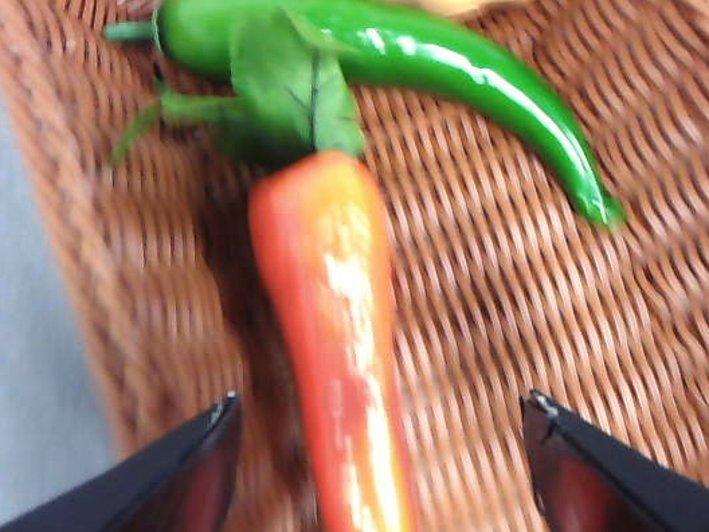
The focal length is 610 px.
Prompt: how far is point <281, 418> from point <537, 243> in real life
Measure in metres. Format: JSON
Response: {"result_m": 0.106}

Prompt: From the camera's point of view, is point <129, 98> or the carrot near <335, 356> farther away? Format: JSON
Response: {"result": "point <129, 98>"}

Prompt: What is the distance between the camera and point <281, 418>? Measure in metres. Format: JSON
Response: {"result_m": 0.188}

Prompt: Guess how far point <627, 30> is from the lens. Measure in metres. Format: JSON
Response: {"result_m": 0.198}

Prompt: What's the camera's distance to point <96, 457>? Measure in metres. Format: JSON
Response: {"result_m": 0.205}

Prompt: Check whether point <156, 340> lies at a greater depth than point <537, 243>. Format: JSON
Response: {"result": false}

Prompt: Based on this photo, what's the distance between point <96, 457> and the carrot near <335, 356>? Measure in metres. Format: JSON
Response: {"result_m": 0.097}

